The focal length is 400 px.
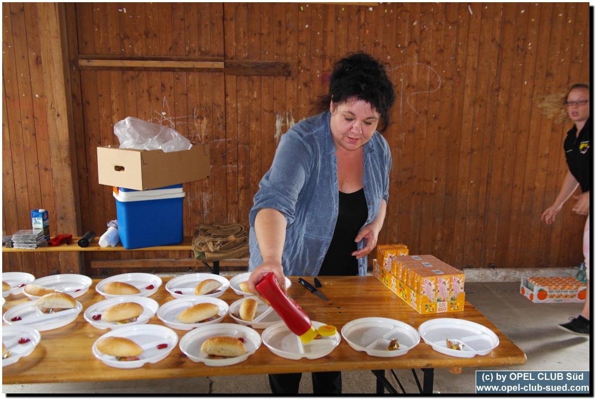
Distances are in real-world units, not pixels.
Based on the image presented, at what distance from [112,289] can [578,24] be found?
485cm

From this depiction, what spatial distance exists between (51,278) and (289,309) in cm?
123

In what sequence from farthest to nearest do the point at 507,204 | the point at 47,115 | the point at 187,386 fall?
the point at 507,204, the point at 47,115, the point at 187,386

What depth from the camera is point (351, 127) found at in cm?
177

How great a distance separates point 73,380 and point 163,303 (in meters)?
0.50

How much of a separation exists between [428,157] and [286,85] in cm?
166

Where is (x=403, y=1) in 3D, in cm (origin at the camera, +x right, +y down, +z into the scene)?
(102, -191, 390)

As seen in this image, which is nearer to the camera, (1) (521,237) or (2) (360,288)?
(2) (360,288)

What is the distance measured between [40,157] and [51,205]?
1.58ft

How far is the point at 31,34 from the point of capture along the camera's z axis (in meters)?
3.66

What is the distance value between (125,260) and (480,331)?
3592mm

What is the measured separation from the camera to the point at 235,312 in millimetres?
1560

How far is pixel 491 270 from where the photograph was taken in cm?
450

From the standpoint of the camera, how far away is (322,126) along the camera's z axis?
1920 millimetres

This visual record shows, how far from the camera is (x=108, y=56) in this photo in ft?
12.3

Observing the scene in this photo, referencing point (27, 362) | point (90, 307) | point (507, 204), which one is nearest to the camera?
point (27, 362)

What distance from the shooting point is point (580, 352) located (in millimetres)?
3076

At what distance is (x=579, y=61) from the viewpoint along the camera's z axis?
13.7 ft

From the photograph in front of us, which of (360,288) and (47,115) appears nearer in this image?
(360,288)

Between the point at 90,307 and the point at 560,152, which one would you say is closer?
the point at 90,307

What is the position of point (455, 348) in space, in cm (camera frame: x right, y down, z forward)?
(53, 50, 137)

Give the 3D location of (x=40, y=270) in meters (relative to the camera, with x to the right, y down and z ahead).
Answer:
(-2.60, 0.72, 4.09)

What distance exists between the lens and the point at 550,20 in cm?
408
